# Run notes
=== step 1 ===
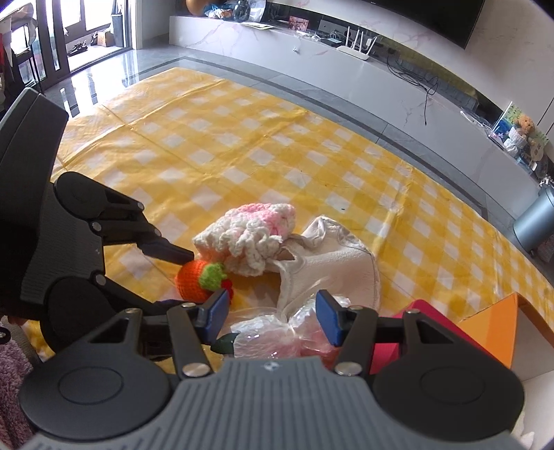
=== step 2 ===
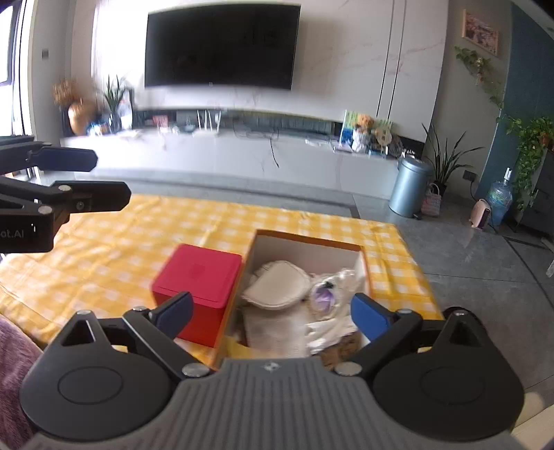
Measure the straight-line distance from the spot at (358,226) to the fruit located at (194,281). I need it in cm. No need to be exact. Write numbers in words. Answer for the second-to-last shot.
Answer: twenty-one centimetres
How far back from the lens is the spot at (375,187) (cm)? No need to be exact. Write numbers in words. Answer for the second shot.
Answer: one hundred eighty-four centimetres
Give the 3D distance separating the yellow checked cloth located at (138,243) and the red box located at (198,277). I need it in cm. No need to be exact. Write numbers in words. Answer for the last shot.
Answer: thirty-one centimetres
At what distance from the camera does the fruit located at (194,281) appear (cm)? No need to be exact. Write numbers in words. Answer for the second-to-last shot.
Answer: twenty-one centimetres
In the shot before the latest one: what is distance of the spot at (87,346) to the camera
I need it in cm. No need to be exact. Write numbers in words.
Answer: five centimetres
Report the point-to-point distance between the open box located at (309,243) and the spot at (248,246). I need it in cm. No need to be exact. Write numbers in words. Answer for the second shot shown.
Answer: eighteen centimetres
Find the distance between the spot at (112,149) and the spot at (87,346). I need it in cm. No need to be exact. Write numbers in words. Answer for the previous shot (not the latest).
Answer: thirty-seven centimetres
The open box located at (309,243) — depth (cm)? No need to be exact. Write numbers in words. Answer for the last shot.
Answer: forty-nine centimetres
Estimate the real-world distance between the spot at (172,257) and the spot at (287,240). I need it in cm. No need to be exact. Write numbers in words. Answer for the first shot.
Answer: ten centimetres
